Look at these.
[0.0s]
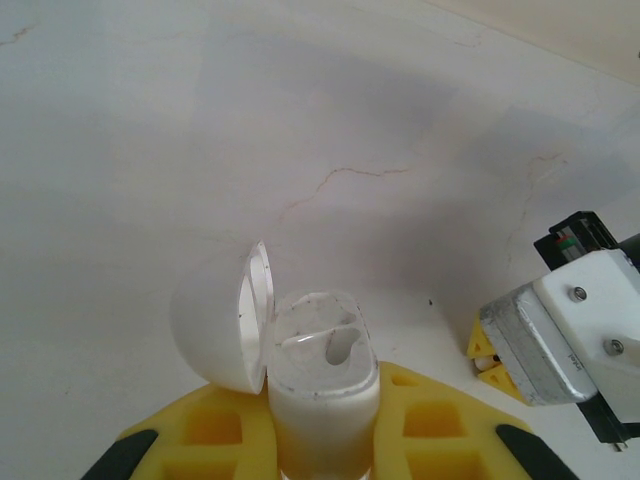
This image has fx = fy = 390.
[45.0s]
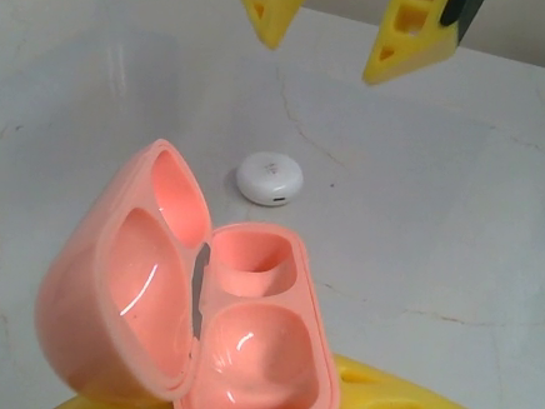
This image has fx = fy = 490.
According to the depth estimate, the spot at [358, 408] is 2.7in from the camera.
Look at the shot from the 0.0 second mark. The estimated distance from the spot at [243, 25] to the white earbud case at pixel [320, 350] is 12.7in.
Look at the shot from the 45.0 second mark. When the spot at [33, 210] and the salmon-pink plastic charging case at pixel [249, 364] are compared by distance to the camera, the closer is the salmon-pink plastic charging case at pixel [249, 364].
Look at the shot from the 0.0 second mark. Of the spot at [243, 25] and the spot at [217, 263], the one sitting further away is the spot at [243, 25].
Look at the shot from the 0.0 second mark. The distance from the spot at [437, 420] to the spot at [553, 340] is 3.5in.
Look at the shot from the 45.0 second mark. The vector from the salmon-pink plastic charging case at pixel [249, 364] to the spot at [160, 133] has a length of 14.1in.
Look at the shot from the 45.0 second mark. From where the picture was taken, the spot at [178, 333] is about 2.8in away.
